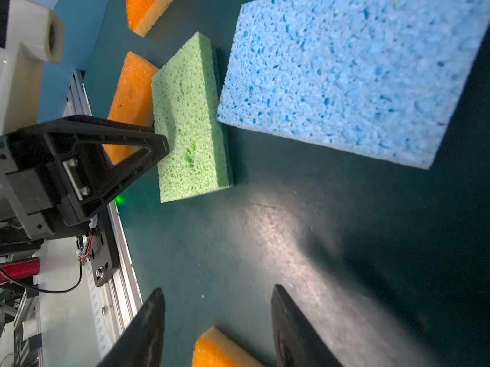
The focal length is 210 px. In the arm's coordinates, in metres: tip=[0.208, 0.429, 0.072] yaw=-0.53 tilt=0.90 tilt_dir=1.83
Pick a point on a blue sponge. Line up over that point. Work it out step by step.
Blue sponge: at (346, 74)
Where the gripper would land: (273, 267)
Offset right in the picture: about 0.050 m
Offset up in the picture: about 0.097 m
Picture right, in the arm's axes = (cos(yaw), sin(yaw)) = (cos(-0.53), sin(-0.53)) = (0.863, -0.506)
Picture up, in the arm's axes = (-sin(yaw), cos(yaw)) = (0.506, 0.863)
Move = offset right * picture right + offset up * picture up = 0.050 * (0.863, -0.506) + 0.097 * (0.506, 0.863) = (0.092, 0.058) m
Goal = tip + move = (0.208, 0.429) + (0.092, 0.058) = (0.300, 0.487) m
Distance to move = sqrt(0.092^2 + 0.058^2) = 0.109 m
Lined up already (within 0.02 m)? 0.109 >= 0.02, so no
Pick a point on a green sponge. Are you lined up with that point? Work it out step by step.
Green sponge: at (193, 172)
Where the gripper would land: (273, 267)
Offset right in the picture: about -0.054 m
Offset up in the picture: about 0.061 m
Picture right, in the arm's axes = (cos(yaw), sin(yaw)) = (cos(-0.53), sin(-0.53)) = (0.863, -0.506)
Picture up, in the arm's axes = (-sin(yaw), cos(yaw)) = (0.506, 0.863)
Move = offset right * picture right + offset up * picture up = -0.054 * (0.863, -0.506) + 0.061 * (0.506, 0.863) = (-0.016, 0.080) m
Goal = tip + move = (0.208, 0.429) + (-0.016, 0.080) = (0.192, 0.509) m
Distance to move = sqrt((-0.016)^2 + 0.080^2) = 0.082 m
Lined up (within 0.02 m)? 0.082 >= 0.02, so no
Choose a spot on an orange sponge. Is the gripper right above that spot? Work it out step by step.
Orange sponge: at (132, 104)
Where the gripper would land: (273, 267)
Offset right in the picture: about -0.149 m
Offset up in the picture: about 0.141 m
Picture right, in the arm's axes = (cos(yaw), sin(yaw)) = (cos(-0.53), sin(-0.53)) = (0.863, -0.506)
Picture up, in the arm's axes = (-sin(yaw), cos(yaw)) = (0.506, 0.863)
Move = offset right * picture right + offset up * picture up = -0.149 * (0.863, -0.506) + 0.141 * (0.506, 0.863) = (-0.057, 0.197) m
Goal = tip + move = (0.208, 0.429) + (-0.057, 0.197) = (0.151, 0.626) m
Distance to move = sqrt((-0.057)^2 + 0.197^2) = 0.205 m
Lined up (within 0.02 m)? 0.205 >= 0.02, so no
